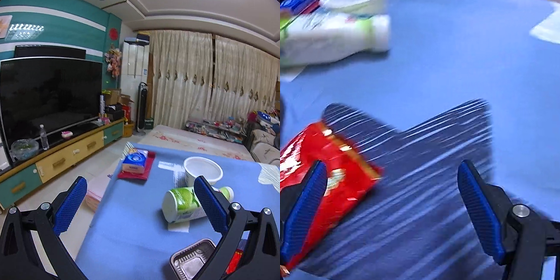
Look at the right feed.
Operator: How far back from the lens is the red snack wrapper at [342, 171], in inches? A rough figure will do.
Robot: About 6 in
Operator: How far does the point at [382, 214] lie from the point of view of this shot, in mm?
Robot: About 152 mm
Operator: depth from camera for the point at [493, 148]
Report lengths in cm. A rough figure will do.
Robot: About 18 cm
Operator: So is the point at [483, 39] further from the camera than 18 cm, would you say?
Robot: Yep
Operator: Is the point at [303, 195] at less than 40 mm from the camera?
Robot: Nope
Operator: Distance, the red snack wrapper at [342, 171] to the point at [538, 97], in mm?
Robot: About 189 mm
